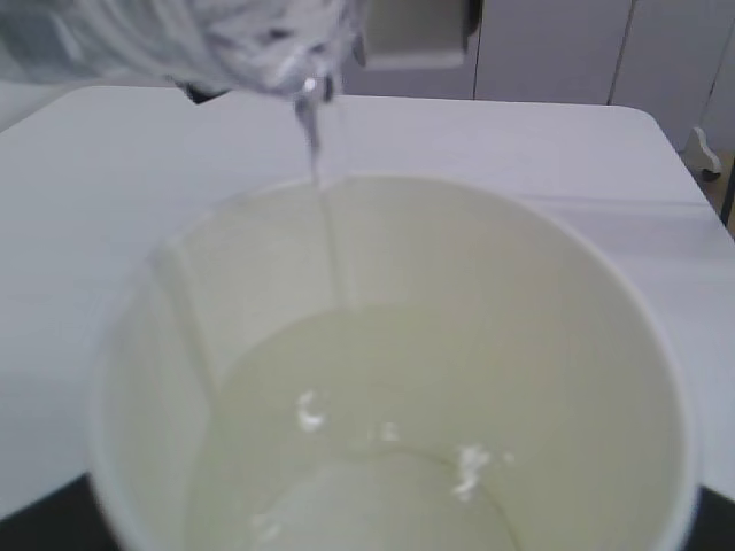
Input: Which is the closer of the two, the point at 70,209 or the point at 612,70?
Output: the point at 70,209
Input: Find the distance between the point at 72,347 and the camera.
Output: 30.8 cm
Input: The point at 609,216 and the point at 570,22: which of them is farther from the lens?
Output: the point at 570,22
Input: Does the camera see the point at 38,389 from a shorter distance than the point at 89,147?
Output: yes
